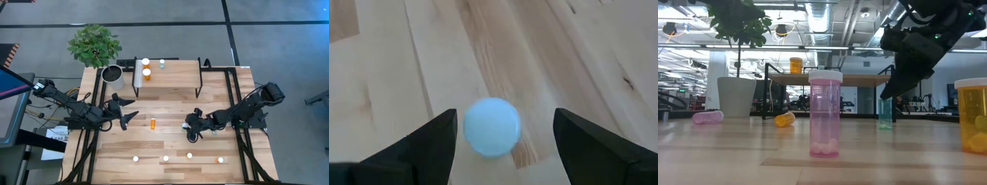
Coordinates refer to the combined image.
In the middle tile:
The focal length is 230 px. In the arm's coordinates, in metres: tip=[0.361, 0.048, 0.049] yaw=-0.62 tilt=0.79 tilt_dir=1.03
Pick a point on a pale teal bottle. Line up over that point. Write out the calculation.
Pale teal bottle: pixel (493, 126)
Going straight down, the gripper lands at: (507, 117)
Gap right in the picture: about -0.006 m
Gap up in the picture: about -0.005 m
Picture right, in the arm's axes = (cos(yaw), sin(yaw)) = (cos(-0.62), sin(-0.62)) = (0.814, -0.581)
Picture up, in the arm's axes = (-sin(yaw), cos(yaw)) = (0.581, 0.814)
Move = gap right * picture right + gap up * picture up = -0.006 * (0.814, -0.581) + (-0.005) * (0.581, 0.814) = (-0.008, -0.001) m
Goal = tip + move = (0.361, 0.048) + (-0.008, -0.001) = (0.353, 0.047) m
Length of the move = sqrt((-0.008)^2 + (-0.001)^2) = 0.008 m
Lined up before the move (within 0.02 m)? 0.008 < 0.02, so yes
